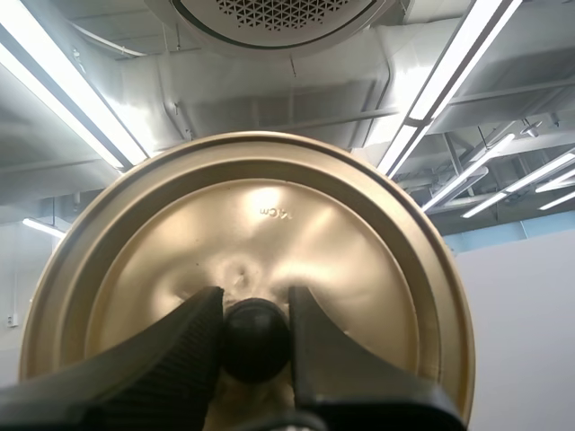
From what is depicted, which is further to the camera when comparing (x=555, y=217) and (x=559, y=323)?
(x=555, y=217)

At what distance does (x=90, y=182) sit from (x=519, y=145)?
4.56m

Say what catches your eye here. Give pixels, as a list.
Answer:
- golden lid (247, 270)

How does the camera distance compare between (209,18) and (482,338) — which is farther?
(209,18)

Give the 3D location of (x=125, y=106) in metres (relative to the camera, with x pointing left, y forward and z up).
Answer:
(0.974, 2.004, 0.627)

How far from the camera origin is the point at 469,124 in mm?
2971

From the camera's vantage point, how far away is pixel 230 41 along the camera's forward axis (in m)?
1.45

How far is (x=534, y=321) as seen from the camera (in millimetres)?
626

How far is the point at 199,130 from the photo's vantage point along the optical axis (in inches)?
91.29

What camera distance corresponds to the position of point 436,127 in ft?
9.59

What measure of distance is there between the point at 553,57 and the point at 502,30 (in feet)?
1.37

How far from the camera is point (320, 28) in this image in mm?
1454

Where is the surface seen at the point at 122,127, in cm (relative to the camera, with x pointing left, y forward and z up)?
(92.7, 187.9, 47.5)

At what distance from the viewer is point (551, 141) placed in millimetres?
4157

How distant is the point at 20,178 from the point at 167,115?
123.0 centimetres

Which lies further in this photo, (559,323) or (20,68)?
(20,68)

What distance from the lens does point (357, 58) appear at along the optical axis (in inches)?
82.79

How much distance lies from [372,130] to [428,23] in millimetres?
809
